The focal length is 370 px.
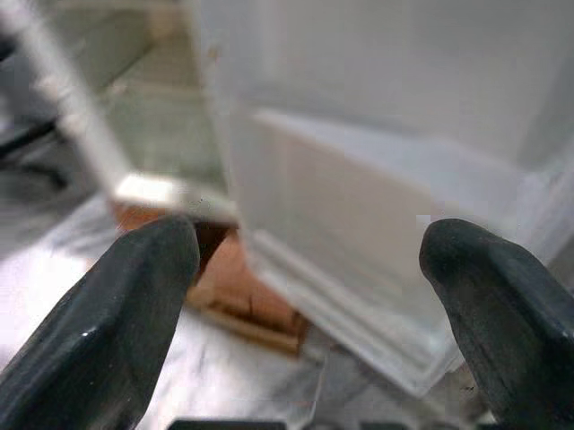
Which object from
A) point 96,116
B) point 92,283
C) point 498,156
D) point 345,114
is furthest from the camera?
point 96,116

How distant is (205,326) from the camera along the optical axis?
0.89m

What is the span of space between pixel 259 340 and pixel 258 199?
441 millimetres

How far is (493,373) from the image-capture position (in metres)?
0.07

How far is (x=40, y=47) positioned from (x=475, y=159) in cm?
70.2

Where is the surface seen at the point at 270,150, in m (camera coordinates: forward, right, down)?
(0.449, -0.021, -0.080)

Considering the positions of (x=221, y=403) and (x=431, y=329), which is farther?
(x=221, y=403)

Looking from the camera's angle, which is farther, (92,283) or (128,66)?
(128,66)

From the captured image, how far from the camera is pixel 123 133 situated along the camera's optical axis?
838mm

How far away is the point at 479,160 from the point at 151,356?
301 millimetres

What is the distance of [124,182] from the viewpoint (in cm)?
87.8

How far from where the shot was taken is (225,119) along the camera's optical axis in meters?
0.45

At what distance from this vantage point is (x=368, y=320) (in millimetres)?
520

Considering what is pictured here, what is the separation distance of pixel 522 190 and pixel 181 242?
274 mm

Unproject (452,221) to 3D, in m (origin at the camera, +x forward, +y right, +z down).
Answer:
(0.094, 0.043, 0.002)

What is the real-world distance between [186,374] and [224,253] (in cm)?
28.5

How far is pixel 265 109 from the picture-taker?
41.0 cm

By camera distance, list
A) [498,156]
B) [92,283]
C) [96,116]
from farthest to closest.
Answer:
[96,116], [498,156], [92,283]

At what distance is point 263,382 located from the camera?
0.80 meters

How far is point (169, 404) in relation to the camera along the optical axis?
768 mm

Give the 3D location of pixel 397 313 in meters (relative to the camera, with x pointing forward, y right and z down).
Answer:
(0.489, 0.148, 0.131)

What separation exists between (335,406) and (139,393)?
786 mm

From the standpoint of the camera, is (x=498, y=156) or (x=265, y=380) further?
(x=265, y=380)
